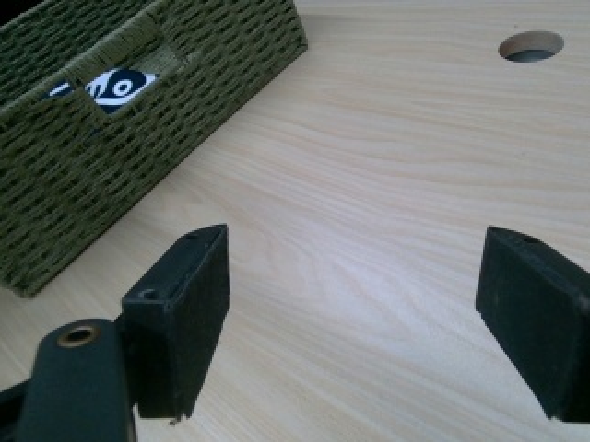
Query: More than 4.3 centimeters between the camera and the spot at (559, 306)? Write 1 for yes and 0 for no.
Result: 1
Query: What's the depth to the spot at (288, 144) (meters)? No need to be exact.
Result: 0.36
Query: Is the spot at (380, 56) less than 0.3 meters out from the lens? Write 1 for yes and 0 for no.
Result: 0
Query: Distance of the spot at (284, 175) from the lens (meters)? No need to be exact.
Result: 0.33
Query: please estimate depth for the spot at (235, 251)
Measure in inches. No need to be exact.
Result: 12
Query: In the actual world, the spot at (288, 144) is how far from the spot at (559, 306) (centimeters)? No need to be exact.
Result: 30
